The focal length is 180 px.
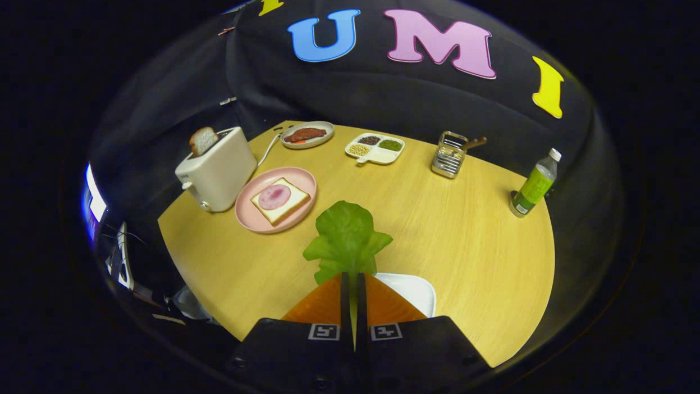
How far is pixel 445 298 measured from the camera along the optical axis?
21.5cm

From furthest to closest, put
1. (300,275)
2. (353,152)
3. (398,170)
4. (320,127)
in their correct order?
1. (320,127)
2. (353,152)
3. (398,170)
4. (300,275)

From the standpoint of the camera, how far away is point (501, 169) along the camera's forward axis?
42.8 centimetres

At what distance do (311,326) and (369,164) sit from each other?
470mm

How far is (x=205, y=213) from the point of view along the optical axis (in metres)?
0.416

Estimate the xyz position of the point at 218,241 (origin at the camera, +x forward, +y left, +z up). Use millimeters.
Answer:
(347, 317, -119)

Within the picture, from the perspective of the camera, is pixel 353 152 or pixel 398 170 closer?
pixel 398 170

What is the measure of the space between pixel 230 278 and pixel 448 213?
0.473m

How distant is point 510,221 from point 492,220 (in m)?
0.058

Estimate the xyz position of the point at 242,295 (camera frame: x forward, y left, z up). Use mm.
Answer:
(252, 203, -208)

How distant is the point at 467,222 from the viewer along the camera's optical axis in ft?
1.037

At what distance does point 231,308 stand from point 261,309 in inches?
2.94

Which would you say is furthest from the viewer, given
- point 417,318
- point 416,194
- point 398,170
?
point 398,170

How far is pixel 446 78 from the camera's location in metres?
0.389

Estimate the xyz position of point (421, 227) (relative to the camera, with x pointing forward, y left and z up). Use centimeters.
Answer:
(32.7, -13.7, -6.6)

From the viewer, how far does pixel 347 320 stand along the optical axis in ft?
0.246

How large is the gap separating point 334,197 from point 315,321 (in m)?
0.352

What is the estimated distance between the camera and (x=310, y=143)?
0.568 meters

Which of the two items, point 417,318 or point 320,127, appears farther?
point 320,127

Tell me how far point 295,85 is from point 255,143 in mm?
352

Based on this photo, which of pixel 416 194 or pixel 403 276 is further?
pixel 416 194

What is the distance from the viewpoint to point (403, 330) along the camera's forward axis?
5.7 cm

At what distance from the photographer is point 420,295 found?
223mm
